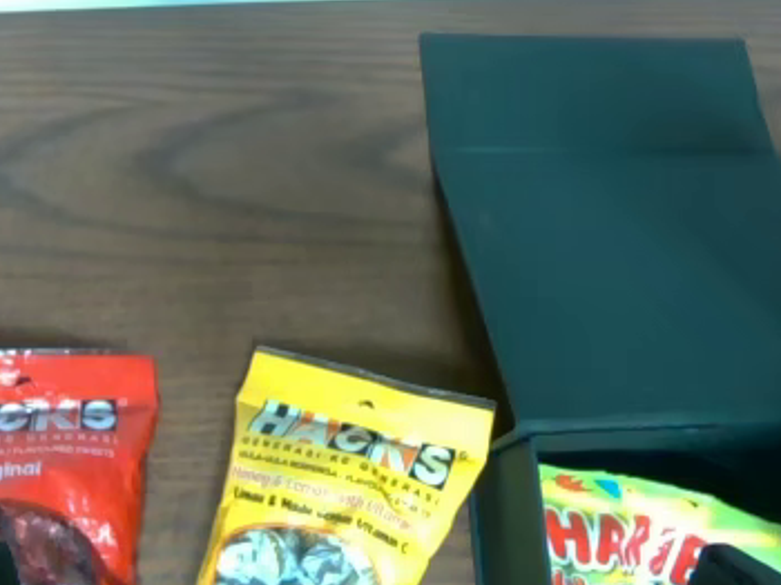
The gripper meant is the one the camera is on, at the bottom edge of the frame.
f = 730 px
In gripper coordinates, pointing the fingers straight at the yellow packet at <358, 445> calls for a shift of 5 millimetres right and 108 millimetres down.
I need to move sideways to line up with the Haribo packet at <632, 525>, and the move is 119 millimetres right.
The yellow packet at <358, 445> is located 212 millimetres from the end effector's fingertips.
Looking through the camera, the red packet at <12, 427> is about 298 millimetres away.
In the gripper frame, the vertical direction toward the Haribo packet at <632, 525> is down.
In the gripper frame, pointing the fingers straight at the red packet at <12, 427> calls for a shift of 138 millimetres left and 97 millimetres down.
